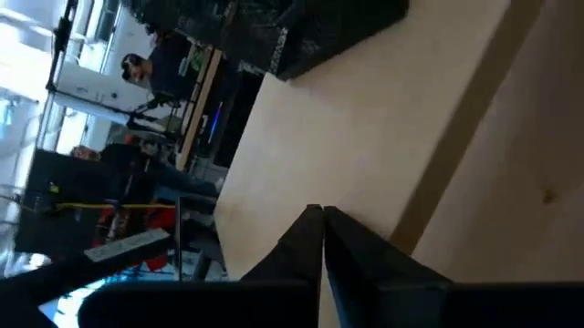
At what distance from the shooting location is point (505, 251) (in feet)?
0.537

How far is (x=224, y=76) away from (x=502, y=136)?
71.98 inches

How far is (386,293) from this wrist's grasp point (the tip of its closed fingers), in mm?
57

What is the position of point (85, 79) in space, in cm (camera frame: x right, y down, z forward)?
(-225.7, -94.3, 315.7)

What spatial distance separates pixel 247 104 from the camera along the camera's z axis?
1.830 meters

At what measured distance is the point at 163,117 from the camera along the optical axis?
2325mm

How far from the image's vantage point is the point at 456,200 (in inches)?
7.72

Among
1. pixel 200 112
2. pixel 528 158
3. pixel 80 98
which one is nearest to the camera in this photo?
pixel 528 158

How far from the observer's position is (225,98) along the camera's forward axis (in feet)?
5.935

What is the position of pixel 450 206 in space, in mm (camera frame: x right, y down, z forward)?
(106, 27, 199)

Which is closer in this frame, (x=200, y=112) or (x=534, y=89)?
(x=534, y=89)

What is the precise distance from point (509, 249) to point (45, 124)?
13.794 feet

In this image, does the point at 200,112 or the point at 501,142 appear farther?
the point at 200,112

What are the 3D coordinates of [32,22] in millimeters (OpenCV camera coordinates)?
(-2932, -1621, 3278)

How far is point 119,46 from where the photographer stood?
10.589 feet

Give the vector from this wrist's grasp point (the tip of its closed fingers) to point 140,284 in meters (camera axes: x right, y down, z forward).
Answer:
(-0.028, -0.005, -0.076)

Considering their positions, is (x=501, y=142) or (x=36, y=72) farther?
(x=36, y=72)

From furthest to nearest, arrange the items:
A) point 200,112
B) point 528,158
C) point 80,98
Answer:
point 80,98
point 200,112
point 528,158

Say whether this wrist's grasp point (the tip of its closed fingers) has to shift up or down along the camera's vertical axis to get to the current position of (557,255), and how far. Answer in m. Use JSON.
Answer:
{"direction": "down", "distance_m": 0.025}

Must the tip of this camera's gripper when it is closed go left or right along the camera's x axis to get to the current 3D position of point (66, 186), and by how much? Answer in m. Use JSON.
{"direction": "left", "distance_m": 1.697}

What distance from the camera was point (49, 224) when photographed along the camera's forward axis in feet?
6.998

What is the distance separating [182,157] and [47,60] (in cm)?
266.1

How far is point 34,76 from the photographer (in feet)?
10.703

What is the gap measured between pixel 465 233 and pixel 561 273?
5.0 centimetres

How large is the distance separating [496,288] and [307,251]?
1.60 inches

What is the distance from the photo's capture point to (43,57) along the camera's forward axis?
129.69 inches
